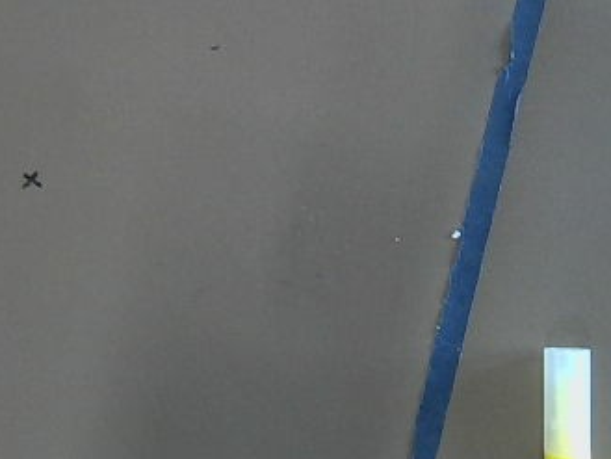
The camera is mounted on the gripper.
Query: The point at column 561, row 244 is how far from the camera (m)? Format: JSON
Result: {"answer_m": 0.302}
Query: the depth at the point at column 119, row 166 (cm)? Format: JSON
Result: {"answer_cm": 32.8}
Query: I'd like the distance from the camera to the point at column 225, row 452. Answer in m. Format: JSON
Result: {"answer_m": 0.315}
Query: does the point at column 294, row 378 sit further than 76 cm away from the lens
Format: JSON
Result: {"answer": false}
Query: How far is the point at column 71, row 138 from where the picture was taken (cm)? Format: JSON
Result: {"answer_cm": 33.1}
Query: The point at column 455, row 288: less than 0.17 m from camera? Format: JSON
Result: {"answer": false}
